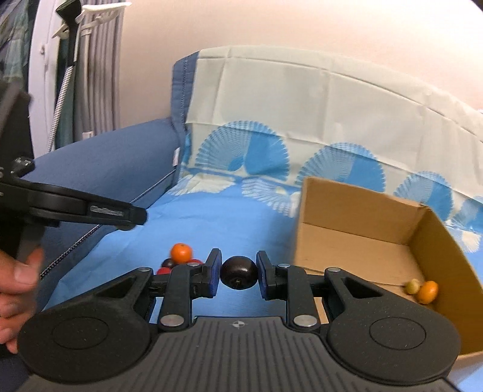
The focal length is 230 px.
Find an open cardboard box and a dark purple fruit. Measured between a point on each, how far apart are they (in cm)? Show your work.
Open cardboard box: pixel (362, 241), depth ≈ 40.8 cm
Dark purple fruit: pixel (238, 272), depth ≈ 12.5 cm
Gap in the image plane ≈ 25.7 cm
Depth gap = 40.8 − 12.5 = 28.3 cm
Straight-line distance = √(gap in the image plane² + depth gap²) = √(25.7² + 28.3²) = 38.2 cm
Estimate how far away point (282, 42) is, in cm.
63.6
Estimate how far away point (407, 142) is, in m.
0.52
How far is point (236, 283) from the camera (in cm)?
12.6
